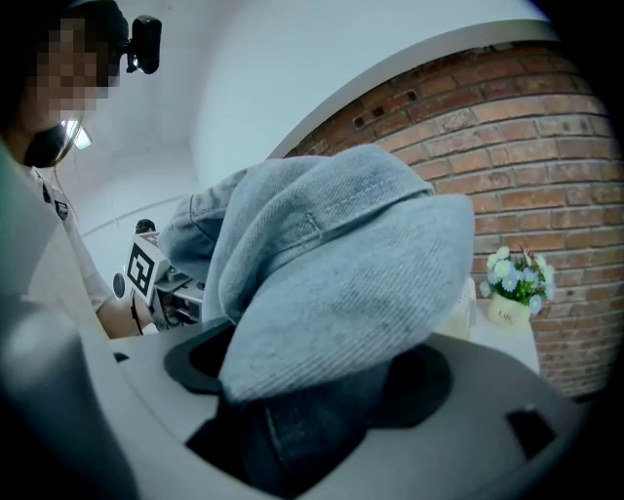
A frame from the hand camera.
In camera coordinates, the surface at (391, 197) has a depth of 77 millimeters.
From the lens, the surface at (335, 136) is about 464 millimeters away.
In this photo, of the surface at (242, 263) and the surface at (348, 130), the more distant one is the surface at (348, 130).
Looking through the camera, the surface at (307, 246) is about 88 millimeters away.
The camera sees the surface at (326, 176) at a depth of 83 millimeters.
